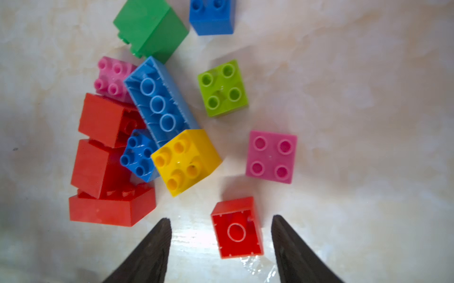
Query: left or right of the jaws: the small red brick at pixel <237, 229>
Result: right
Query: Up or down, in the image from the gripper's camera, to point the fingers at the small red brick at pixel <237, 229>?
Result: down
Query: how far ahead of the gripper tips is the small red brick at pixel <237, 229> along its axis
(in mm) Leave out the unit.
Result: 14
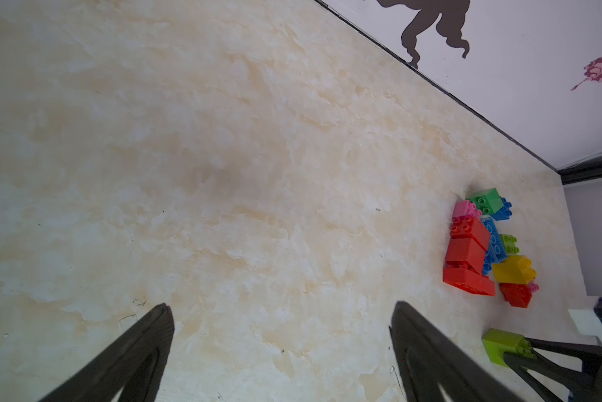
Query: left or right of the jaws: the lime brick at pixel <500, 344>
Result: right
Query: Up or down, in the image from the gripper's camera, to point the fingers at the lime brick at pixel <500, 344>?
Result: down
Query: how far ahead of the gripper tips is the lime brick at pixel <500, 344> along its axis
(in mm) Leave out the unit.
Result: 131
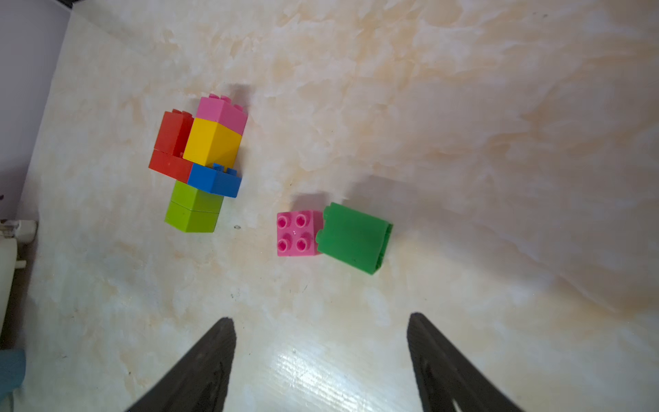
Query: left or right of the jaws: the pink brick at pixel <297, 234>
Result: left
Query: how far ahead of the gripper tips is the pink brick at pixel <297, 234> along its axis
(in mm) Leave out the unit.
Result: 82
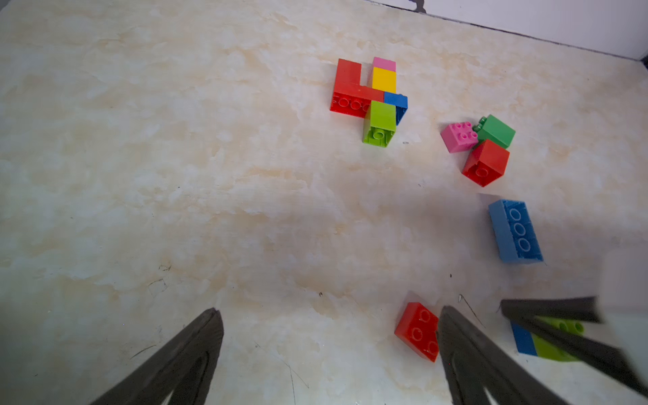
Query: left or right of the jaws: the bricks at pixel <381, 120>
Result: right
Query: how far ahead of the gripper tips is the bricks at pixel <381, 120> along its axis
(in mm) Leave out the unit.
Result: 213
